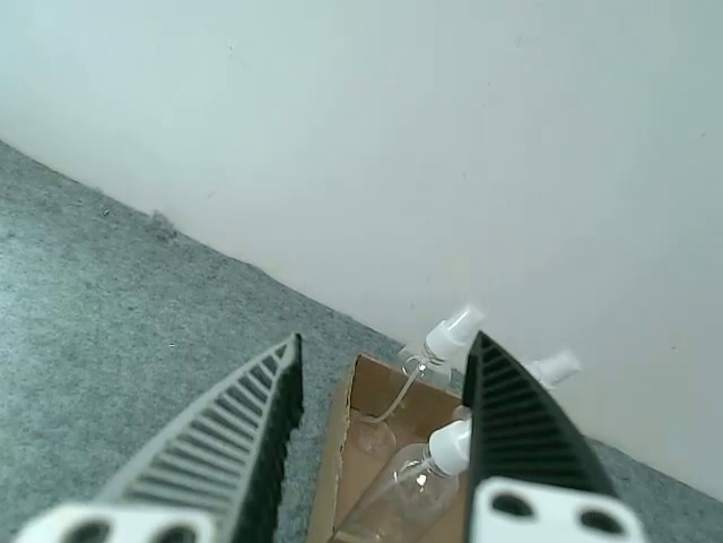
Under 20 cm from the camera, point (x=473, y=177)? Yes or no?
no

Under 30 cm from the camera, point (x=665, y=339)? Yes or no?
no

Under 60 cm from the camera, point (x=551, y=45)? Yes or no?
yes

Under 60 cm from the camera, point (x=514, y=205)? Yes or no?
yes

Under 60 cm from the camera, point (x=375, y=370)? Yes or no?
yes

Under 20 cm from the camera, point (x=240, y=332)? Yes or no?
no

